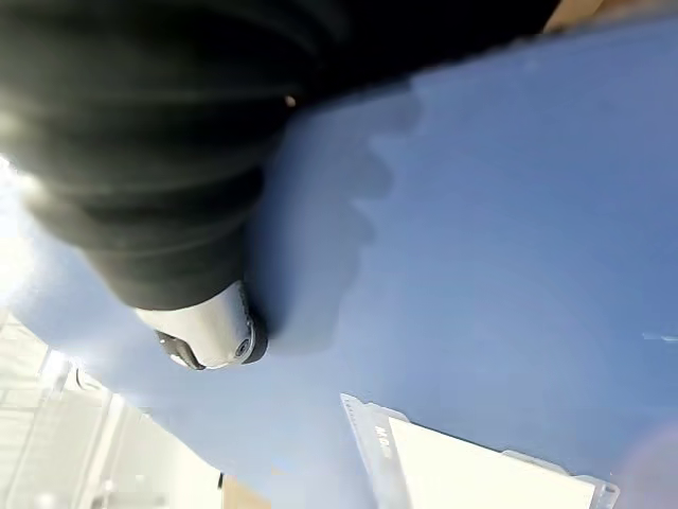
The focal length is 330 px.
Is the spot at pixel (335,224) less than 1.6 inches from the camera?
No.

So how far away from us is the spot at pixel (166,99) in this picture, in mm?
57 millimetres.

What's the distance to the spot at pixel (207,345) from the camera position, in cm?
9.9 centimetres.

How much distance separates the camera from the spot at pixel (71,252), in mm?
85 millimetres.

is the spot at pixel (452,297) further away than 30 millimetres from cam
Yes.

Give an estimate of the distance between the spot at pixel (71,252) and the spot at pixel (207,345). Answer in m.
0.042 metres.

